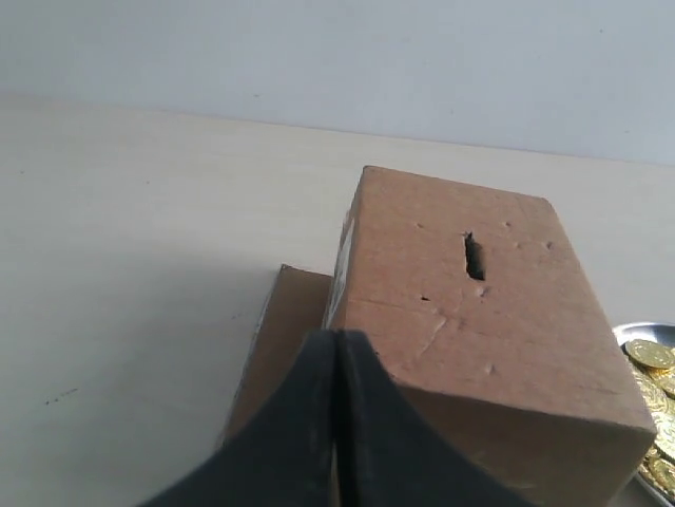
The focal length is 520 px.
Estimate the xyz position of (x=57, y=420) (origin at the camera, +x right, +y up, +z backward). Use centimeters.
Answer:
(-15.5, -10.6, -29.3)

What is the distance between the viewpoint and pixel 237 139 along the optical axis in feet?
2.035

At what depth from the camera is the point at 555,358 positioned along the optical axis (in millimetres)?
234

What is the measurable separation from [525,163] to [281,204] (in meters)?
0.349

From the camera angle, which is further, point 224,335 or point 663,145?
point 663,145

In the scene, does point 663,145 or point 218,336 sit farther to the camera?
point 663,145

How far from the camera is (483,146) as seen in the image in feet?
2.314

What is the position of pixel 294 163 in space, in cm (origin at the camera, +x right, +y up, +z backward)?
(-4.6, 7.7, -59.2)

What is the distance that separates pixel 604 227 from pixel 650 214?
8.2 cm

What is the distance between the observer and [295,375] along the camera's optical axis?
0.305 ft

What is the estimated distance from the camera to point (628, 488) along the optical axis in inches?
11.99

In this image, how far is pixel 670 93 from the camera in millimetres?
677

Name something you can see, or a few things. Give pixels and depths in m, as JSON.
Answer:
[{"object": "box", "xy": [496, 327], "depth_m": 0.245}]

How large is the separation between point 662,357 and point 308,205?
323 millimetres

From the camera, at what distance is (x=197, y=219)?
1.555 feet

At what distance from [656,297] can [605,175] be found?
0.251 m

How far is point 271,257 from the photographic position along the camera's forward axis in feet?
1.450

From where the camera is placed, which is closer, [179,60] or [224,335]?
[224,335]
